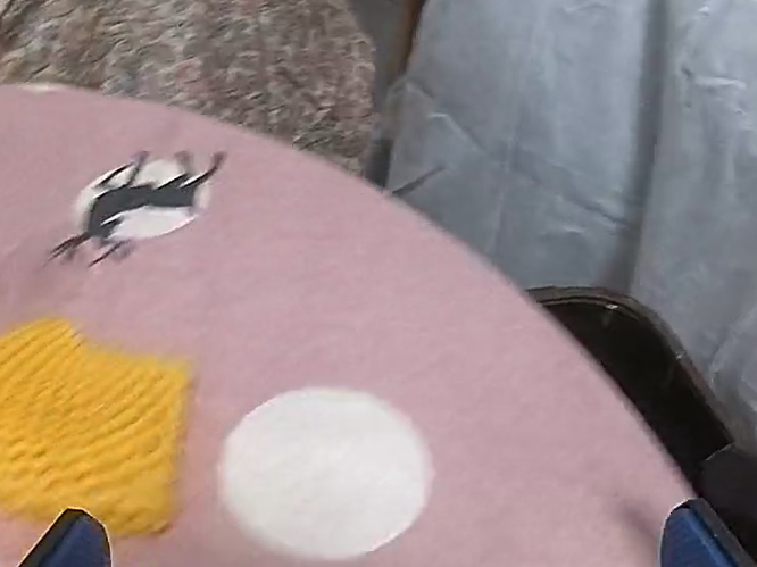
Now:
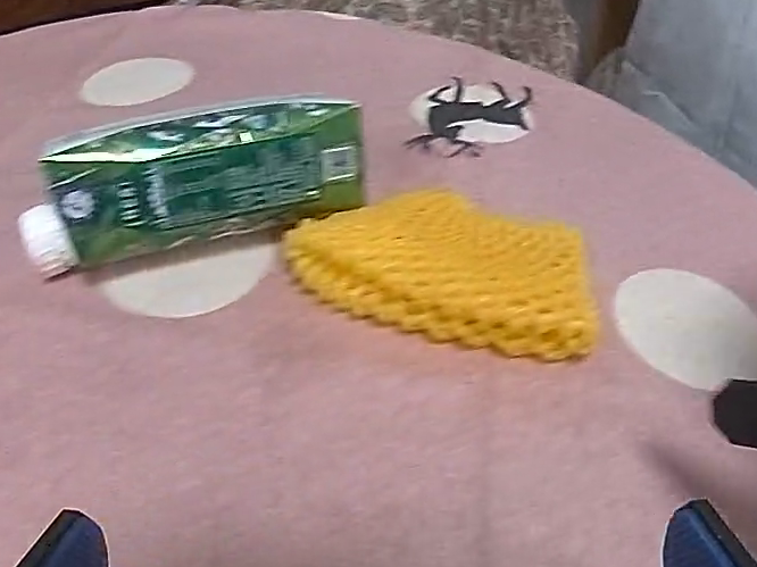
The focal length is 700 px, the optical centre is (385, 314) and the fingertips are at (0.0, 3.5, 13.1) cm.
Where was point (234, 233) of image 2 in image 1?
out of view
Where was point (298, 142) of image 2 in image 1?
out of view
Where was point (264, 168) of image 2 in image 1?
out of view
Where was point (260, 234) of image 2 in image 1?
out of view
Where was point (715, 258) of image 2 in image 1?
[383, 364]
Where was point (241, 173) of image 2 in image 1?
out of view
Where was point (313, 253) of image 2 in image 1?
out of view
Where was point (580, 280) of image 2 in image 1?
[166, 433]
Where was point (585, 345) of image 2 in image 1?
[159, 519]
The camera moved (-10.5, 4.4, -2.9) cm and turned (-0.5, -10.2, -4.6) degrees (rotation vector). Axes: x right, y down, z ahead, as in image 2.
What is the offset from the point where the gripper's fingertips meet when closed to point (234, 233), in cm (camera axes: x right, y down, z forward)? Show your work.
Same point in image 1: out of view, so can't triangulate
Estimated depth ≈ 26.0 cm
Right of the camera = (x - centre x) * depth / focal length = (234 - 385) * 26.0 / 700 = -5.6 cm
Down from the camera = (y - centre y) * depth / focal length = (233 - 314) * 26.0 / 700 = -3.0 cm
Offset = (right, down, depth) - fingertips = (-5.6, -3.0, 26.0) - (0.0, 3.5, 13.1) = (-5.6, -6.5, 12.9) cm
Between the fingers? no
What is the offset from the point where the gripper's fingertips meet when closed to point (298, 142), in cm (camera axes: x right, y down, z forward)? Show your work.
Same point in image 1: out of view, so can't triangulate
Estimated depth ≈ 25.0 cm
Right of the camera ≈ -3.2 cm
Down from the camera ≈ -6.3 cm
Offset = (right, down, depth) - fingertips = (-3.2, -6.3, 25.0) - (0.0, 3.5, 13.1) = (-3.2, -9.8, 11.9) cm
Between the fingers? no
